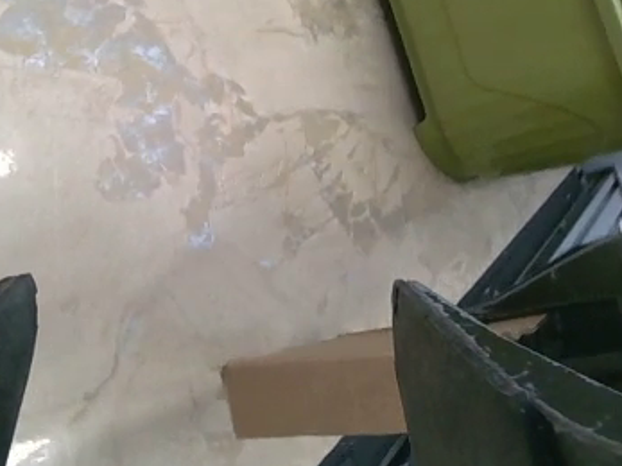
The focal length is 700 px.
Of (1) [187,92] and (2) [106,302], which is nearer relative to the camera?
(2) [106,302]

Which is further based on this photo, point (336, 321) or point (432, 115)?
point (432, 115)

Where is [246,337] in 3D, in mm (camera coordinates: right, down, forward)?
(-35, 55, 373)

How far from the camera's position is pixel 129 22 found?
14.14 inches

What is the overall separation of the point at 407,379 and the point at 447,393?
1.03 inches

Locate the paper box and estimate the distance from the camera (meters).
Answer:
(311, 391), 0.232 meters

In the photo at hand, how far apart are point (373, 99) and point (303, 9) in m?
0.085

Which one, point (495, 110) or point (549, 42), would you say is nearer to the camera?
point (549, 42)

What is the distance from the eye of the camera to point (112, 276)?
0.319 metres

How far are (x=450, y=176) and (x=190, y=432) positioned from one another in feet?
1.045

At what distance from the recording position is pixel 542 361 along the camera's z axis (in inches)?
3.99

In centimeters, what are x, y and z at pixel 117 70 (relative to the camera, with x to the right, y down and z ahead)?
(-9.9, -8.3, 34.6)

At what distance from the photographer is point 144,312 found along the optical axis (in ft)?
1.075

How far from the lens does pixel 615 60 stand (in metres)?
0.429

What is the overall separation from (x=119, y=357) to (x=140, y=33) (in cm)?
17.1

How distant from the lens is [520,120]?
487 millimetres

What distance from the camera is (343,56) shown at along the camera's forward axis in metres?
0.501

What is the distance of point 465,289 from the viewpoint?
54.8 centimetres
